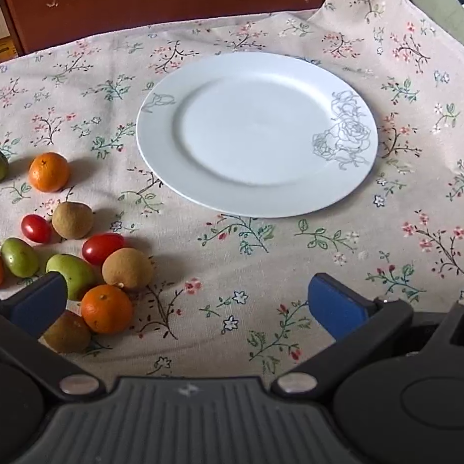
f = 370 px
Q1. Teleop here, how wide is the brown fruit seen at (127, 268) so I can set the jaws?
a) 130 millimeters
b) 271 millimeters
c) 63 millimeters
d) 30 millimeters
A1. d) 30 millimeters

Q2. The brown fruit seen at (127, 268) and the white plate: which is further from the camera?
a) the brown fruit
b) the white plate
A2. b) the white plate

